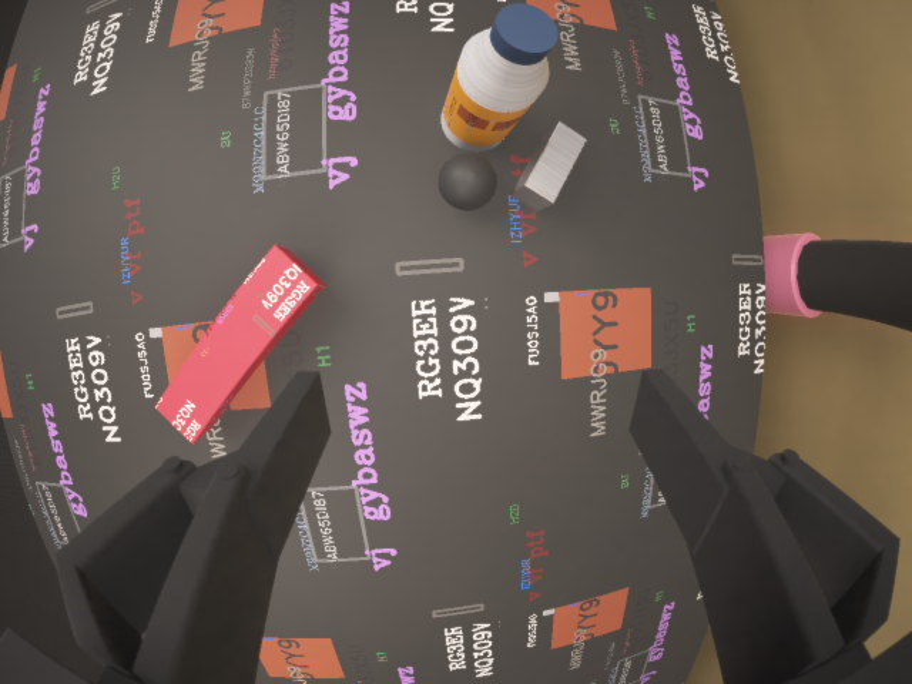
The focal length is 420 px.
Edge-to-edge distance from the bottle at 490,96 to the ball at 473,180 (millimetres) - 9 mm
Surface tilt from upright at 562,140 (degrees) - 90 deg
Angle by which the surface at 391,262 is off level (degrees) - 0 deg
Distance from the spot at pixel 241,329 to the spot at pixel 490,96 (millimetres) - 199 mm
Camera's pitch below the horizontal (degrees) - 79 deg
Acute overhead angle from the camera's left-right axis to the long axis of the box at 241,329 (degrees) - 47 deg
